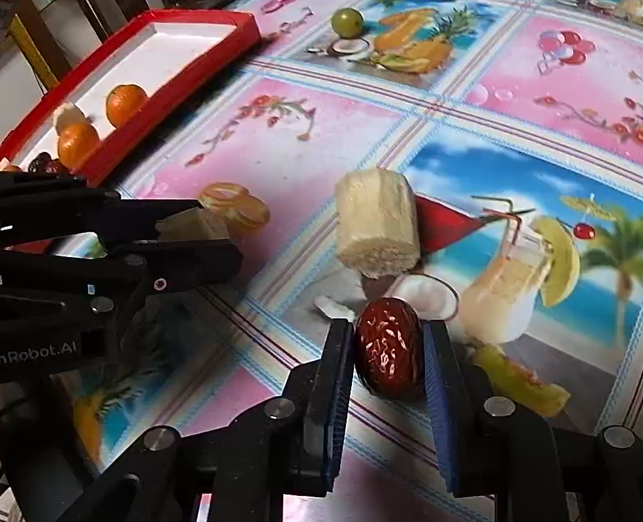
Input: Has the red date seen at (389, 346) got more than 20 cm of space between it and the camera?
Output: no
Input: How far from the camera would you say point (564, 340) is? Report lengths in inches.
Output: approx. 5 in
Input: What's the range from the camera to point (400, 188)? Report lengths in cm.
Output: approx. 15 cm
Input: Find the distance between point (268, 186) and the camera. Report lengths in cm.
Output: approx. 21 cm
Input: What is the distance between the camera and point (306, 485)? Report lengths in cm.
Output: approx. 7 cm
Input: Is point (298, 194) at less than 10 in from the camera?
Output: yes
